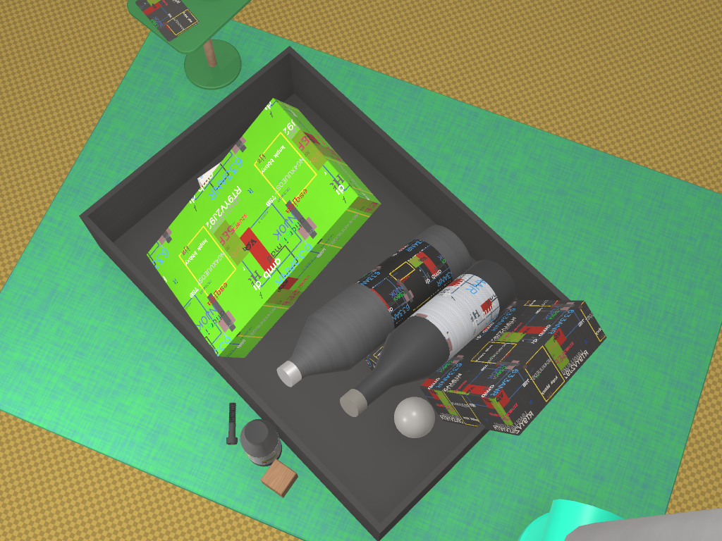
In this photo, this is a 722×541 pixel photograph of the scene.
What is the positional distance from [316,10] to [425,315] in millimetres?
1353

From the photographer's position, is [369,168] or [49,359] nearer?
[49,359]

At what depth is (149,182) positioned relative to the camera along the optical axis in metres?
1.43

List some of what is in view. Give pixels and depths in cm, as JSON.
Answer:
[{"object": "block", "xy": [279, 477], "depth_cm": 132.4}, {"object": "bottle", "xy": [436, 332], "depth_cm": 124.2}]

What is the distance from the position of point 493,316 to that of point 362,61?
1.19 meters

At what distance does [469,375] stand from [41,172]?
1.35m

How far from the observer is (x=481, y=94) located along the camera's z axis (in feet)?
7.61

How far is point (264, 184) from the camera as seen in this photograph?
128.7 cm

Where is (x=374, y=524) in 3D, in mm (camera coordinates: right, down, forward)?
(17, 317, 1220)

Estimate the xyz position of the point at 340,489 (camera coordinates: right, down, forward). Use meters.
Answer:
(-0.026, 0.277, 1.235)

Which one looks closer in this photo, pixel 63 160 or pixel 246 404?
pixel 246 404

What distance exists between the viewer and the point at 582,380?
1408 mm

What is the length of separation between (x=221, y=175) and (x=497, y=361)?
44.5cm

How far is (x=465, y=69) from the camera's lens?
2.34 meters

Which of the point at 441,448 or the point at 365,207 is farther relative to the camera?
the point at 441,448

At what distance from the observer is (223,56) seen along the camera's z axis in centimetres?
159.0

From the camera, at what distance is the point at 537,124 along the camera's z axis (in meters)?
2.29

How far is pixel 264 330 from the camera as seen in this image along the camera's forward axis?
1.32m
